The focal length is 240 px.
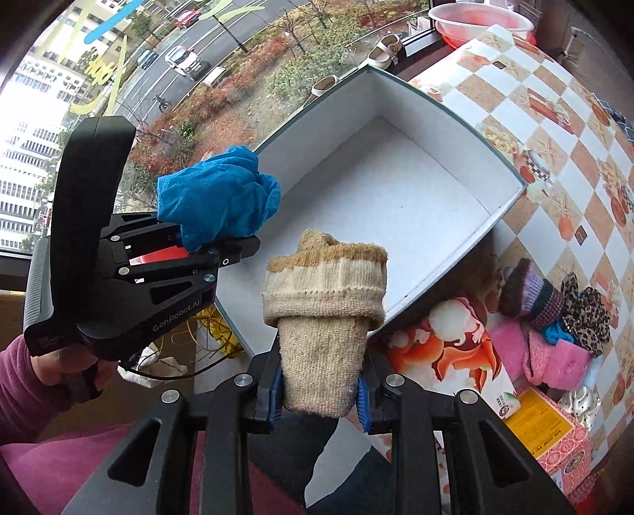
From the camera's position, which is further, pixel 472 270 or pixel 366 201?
pixel 366 201

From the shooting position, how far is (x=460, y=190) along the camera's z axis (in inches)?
9.61

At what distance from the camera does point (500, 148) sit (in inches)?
8.97

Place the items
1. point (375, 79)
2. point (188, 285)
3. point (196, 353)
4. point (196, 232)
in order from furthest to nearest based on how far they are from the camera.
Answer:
point (196, 353), point (375, 79), point (196, 232), point (188, 285)

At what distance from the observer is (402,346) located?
197 mm

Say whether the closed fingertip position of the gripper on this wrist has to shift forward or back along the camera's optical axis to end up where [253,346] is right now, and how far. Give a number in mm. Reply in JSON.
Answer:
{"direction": "forward", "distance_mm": 83}

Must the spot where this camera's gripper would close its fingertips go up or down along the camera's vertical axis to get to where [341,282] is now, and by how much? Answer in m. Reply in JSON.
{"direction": "up", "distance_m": 0.033}

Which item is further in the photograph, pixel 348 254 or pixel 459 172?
pixel 459 172

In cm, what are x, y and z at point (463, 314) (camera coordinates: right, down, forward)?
(12.5, 3.8, 18.4)

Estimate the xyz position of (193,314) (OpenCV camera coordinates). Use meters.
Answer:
(-0.071, 0.025, 0.123)

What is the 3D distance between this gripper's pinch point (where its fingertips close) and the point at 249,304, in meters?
0.157

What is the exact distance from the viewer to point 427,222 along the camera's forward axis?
256mm

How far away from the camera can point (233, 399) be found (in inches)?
2.65

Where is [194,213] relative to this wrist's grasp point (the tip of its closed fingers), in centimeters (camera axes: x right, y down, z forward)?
(-8.0, -7.3, 0.8)

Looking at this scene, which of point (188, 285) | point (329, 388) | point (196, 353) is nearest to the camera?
point (329, 388)

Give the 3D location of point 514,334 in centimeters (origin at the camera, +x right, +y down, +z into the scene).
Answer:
(21.2, 7.0, 19.7)

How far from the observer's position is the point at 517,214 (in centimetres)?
21.9

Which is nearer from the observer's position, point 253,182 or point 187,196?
point 187,196

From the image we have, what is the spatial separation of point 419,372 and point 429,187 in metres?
0.205

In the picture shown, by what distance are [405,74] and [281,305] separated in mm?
1082

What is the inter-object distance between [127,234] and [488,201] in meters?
0.338

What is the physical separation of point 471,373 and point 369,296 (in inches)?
6.64

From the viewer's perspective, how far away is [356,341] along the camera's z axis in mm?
83

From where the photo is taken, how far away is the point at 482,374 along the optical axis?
0.557 ft

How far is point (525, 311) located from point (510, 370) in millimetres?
71

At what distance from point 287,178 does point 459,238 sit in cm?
21.9

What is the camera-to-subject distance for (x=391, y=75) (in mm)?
181
